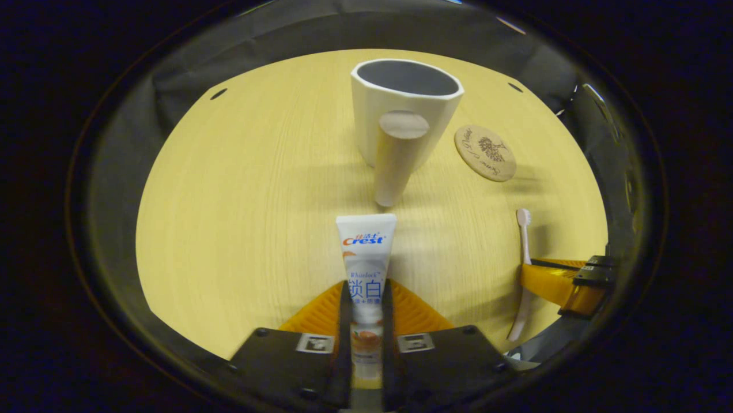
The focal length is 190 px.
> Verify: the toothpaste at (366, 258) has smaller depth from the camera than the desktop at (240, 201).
yep
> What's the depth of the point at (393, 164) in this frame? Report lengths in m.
Maybe 0.094 m.
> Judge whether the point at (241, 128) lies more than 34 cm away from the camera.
nope
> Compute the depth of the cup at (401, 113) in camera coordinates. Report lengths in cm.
The depth is 7.7 cm.
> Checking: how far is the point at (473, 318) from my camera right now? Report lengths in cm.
I'd say 12.2 cm.
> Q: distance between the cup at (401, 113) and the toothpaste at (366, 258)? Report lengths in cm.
Straight line: 10.4 cm.
